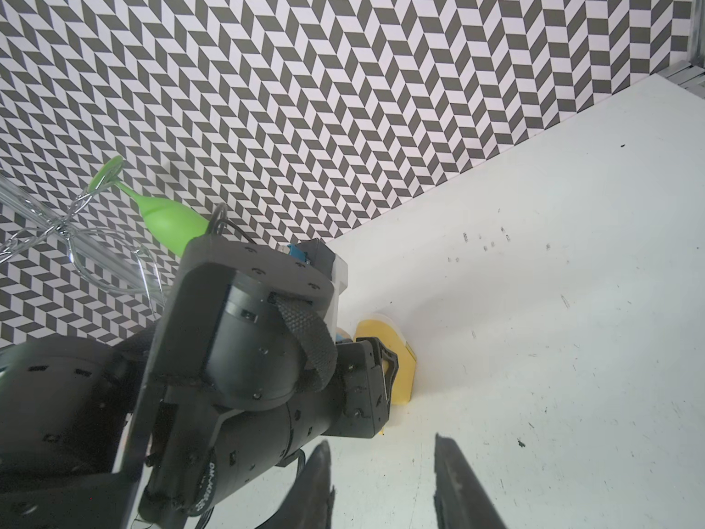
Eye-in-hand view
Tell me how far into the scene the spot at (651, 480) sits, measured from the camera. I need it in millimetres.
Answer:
201 mm from the camera.
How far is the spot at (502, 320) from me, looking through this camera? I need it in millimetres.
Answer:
Depth: 321 mm.
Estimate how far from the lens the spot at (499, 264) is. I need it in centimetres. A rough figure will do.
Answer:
It's about 37 cm away.
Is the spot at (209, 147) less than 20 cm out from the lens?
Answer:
No
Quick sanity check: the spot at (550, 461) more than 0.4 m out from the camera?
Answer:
No
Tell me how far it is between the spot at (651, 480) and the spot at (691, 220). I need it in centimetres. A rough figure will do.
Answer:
Close to 23 cm.
